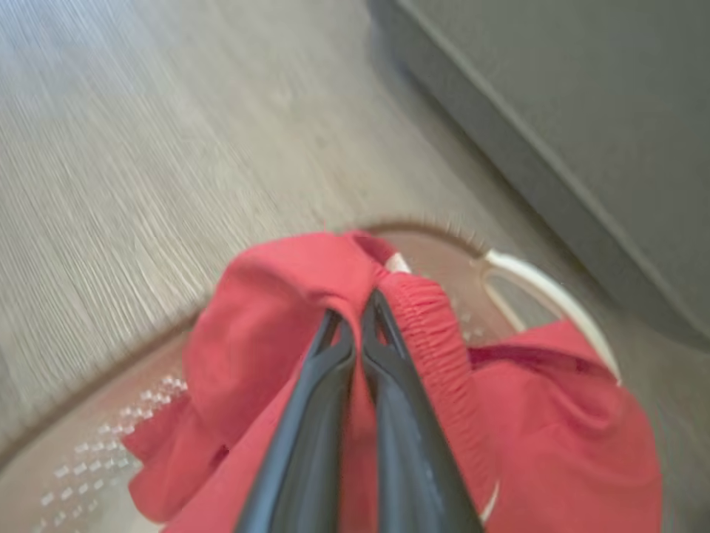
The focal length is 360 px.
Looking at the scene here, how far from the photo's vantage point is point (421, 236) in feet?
0.692

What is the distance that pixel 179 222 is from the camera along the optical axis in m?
0.339

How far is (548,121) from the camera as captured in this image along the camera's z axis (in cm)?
27.1

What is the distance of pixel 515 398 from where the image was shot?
0.572ft

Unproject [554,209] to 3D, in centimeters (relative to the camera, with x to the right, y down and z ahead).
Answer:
(18.5, -5.3, 32.6)

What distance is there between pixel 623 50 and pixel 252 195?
316 mm

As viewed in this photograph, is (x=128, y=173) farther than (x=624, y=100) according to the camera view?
Yes

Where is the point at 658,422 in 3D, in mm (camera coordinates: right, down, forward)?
(326, 168, 370)

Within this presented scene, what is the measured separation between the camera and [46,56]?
0.366m

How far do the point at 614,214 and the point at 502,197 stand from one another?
0.157m

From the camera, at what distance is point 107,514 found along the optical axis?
210mm

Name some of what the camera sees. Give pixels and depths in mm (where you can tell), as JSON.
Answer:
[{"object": "red clothing", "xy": [268, 312]}, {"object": "grey seat", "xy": [637, 149], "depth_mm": 233}, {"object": "basket", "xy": [548, 292], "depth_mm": 184}]

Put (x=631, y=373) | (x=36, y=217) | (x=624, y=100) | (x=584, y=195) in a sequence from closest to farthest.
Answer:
(x=624, y=100) < (x=584, y=195) < (x=36, y=217) < (x=631, y=373)

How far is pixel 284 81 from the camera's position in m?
0.412

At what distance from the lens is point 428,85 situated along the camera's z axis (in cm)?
37.4

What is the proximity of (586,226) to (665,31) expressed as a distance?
155 millimetres

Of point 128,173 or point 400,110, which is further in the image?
point 400,110

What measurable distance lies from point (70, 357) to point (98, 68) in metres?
0.296
